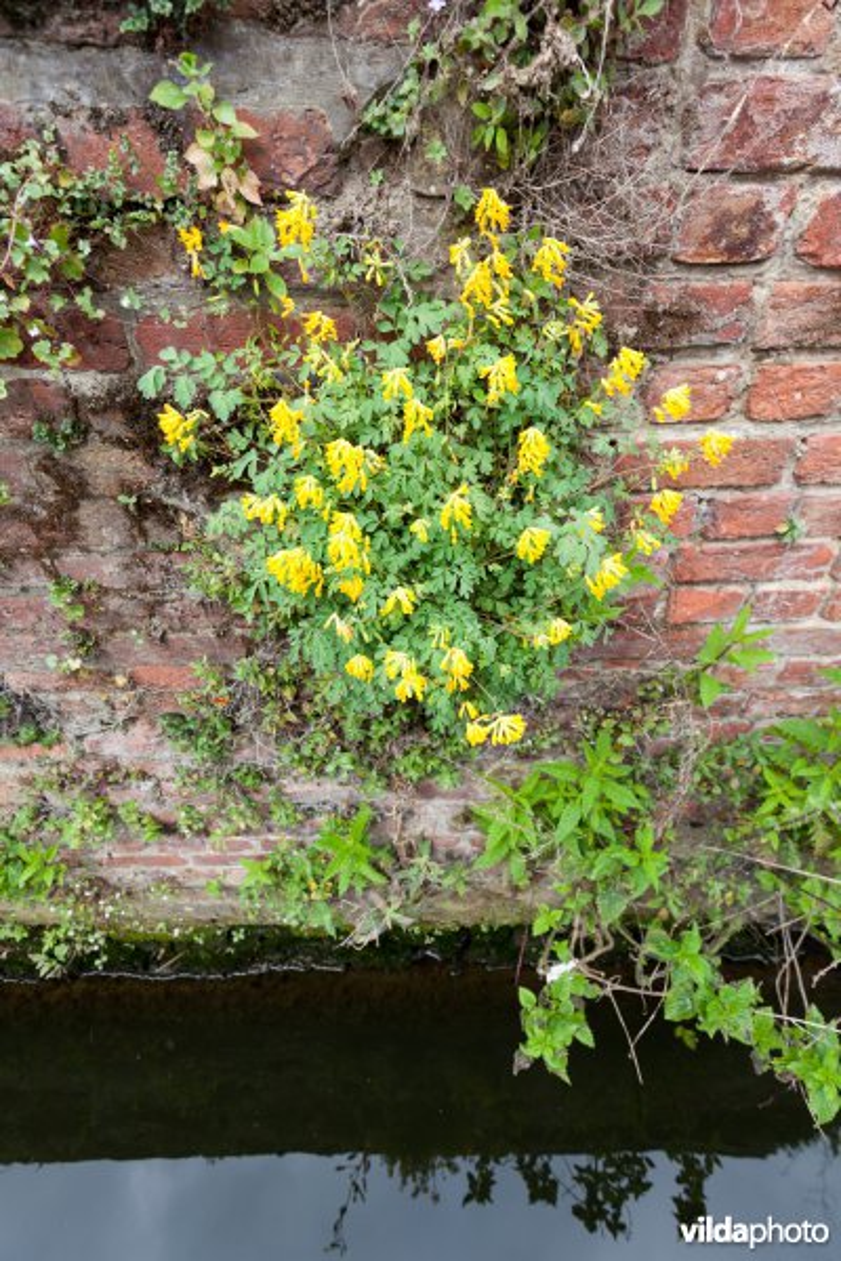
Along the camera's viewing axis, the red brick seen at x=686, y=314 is 1.529 m out.
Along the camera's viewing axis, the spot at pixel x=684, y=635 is 1.863 m out.
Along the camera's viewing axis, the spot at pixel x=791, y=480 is 1.678 m out.
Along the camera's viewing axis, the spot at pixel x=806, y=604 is 1.829 m out.
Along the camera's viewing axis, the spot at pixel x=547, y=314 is 1.502 m out.
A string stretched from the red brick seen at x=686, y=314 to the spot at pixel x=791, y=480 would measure 0.320 m.
